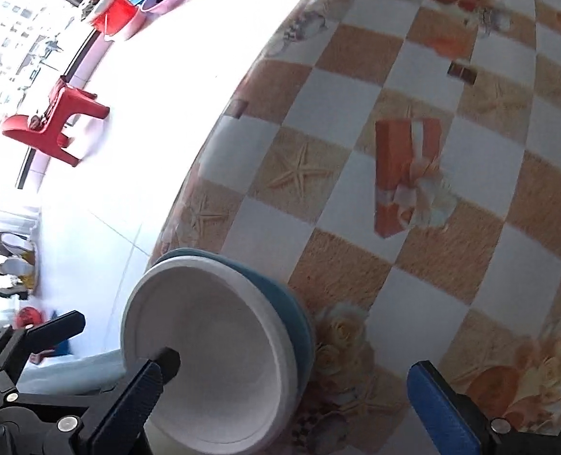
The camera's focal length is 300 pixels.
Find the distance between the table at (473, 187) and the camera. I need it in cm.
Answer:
19.4 centimeters
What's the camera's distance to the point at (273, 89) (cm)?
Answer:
27.3 centimeters
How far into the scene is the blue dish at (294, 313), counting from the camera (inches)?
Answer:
7.2 inches
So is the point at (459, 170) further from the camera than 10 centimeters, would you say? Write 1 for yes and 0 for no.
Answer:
1
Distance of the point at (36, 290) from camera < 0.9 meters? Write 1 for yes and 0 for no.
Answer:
0
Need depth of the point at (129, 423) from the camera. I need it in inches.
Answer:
2.6 inches
